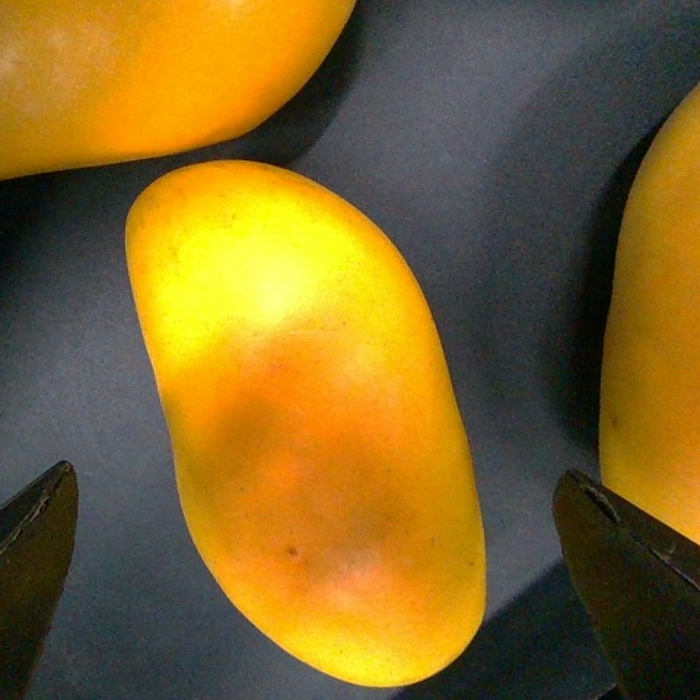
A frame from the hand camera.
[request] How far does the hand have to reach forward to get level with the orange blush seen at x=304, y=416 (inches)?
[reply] 0.3 inches
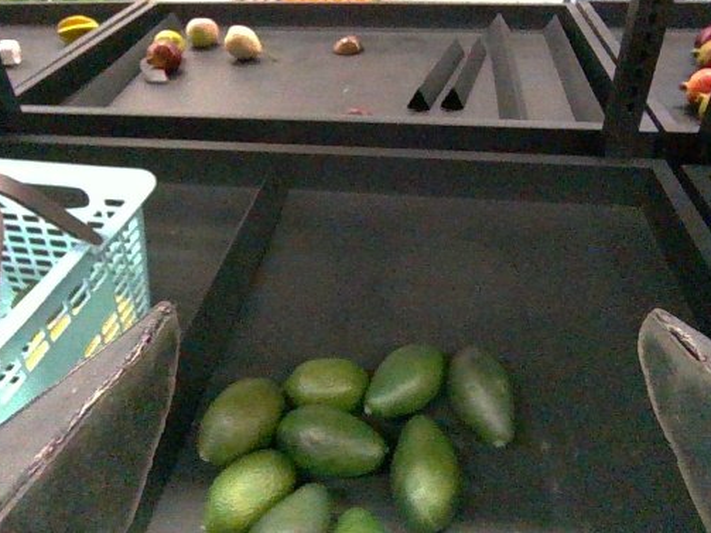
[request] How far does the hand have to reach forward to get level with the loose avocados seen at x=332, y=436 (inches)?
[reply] 9.6 inches
